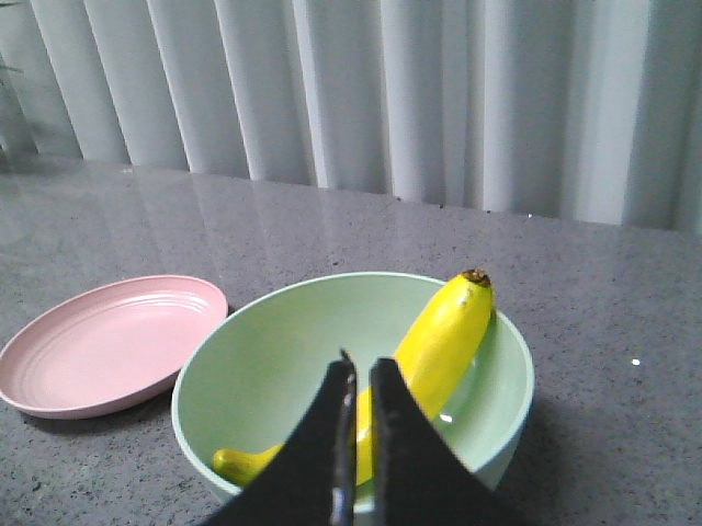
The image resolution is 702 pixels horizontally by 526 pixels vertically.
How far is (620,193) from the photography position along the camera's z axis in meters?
0.61

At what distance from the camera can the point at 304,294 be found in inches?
15.08

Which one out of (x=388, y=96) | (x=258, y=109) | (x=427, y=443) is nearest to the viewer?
(x=427, y=443)

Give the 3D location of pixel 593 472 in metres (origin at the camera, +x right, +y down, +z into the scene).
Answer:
(0.146, 0.135, 0.331)

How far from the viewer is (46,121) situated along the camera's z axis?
1.18 meters

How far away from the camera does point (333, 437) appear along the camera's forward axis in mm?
82

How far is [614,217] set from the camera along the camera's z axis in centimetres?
63.0

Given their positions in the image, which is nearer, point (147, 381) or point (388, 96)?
point (147, 381)

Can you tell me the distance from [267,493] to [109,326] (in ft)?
1.70

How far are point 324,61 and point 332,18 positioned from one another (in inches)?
2.24

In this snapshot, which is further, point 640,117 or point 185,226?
point 185,226

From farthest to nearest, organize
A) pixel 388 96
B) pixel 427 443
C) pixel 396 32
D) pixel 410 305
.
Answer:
pixel 388 96 > pixel 396 32 > pixel 410 305 > pixel 427 443

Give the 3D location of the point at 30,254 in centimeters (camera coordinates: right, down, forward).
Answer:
(-43.8, 0.4, 73.1)

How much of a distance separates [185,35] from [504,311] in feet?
2.20

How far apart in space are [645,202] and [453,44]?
0.953 feet

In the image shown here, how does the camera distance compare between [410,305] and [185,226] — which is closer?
[410,305]

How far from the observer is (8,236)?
0.80 metres

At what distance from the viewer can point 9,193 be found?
99.4 cm

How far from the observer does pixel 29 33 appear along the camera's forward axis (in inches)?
41.89

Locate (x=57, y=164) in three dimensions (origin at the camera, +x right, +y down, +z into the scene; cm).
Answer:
(-63.1, -18.4, 114.8)

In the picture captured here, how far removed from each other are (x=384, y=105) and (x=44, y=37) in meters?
0.72

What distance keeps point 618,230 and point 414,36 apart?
33.2 cm

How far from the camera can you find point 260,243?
2.239ft
